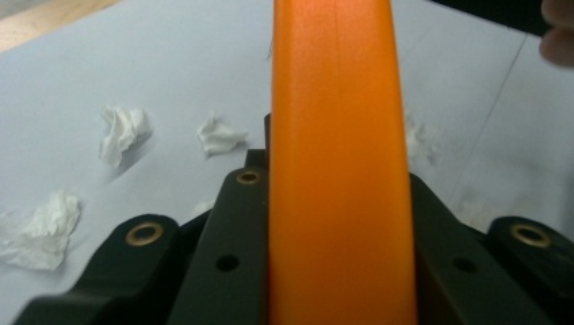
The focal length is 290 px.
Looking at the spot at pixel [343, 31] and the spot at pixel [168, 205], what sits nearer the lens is the spot at pixel [343, 31].
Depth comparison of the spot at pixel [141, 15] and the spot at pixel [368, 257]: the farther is the spot at pixel [141, 15].
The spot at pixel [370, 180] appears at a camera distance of 0.064 metres.
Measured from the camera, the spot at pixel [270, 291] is 0.061 metres away.
